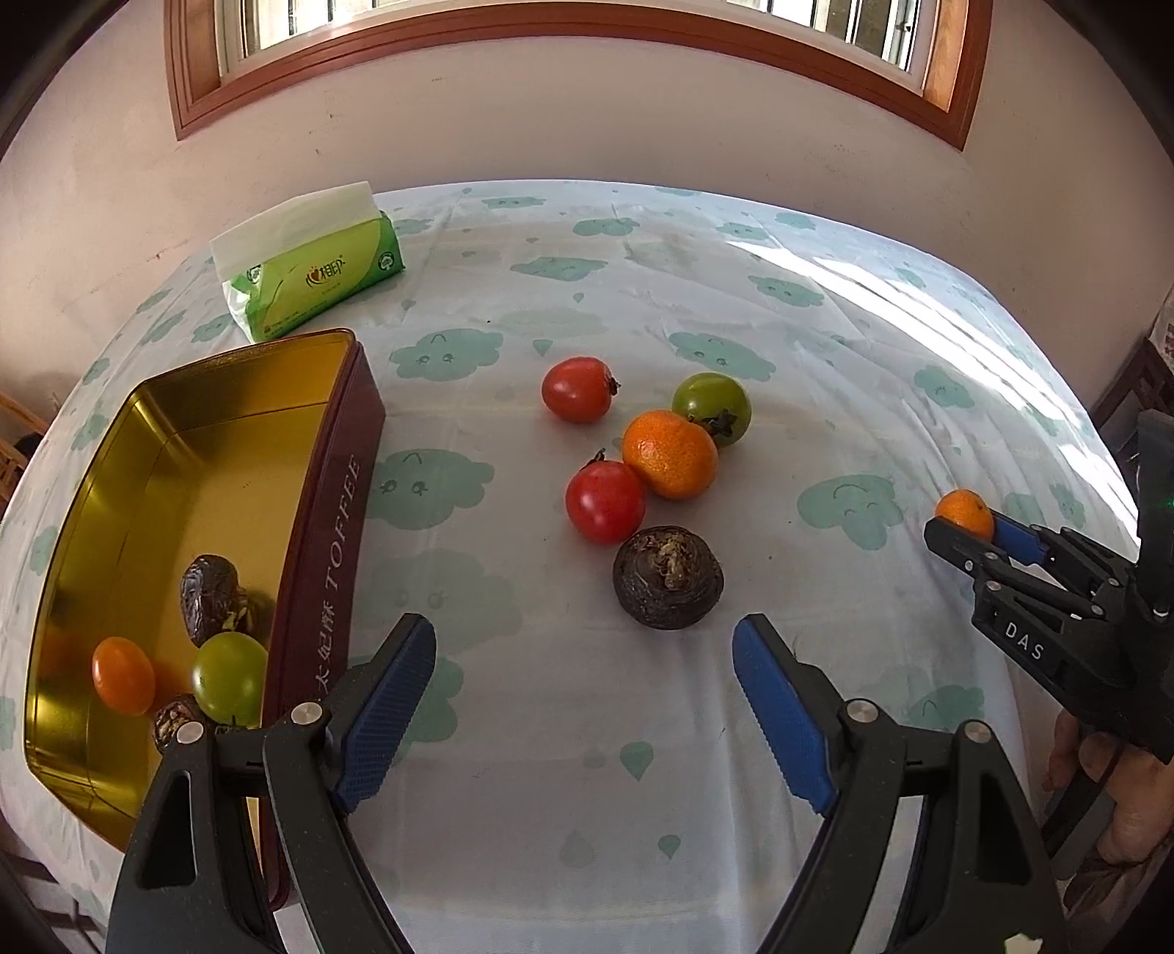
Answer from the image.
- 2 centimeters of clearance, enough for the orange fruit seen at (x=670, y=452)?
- no
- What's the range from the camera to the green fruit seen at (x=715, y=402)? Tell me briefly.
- I'd estimate 19.0 centimeters.
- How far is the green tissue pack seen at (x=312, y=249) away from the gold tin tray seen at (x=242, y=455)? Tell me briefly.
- About 15.6 centimeters, straight-line.
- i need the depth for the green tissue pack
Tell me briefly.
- It's roughly 23.9 centimeters from the lens.
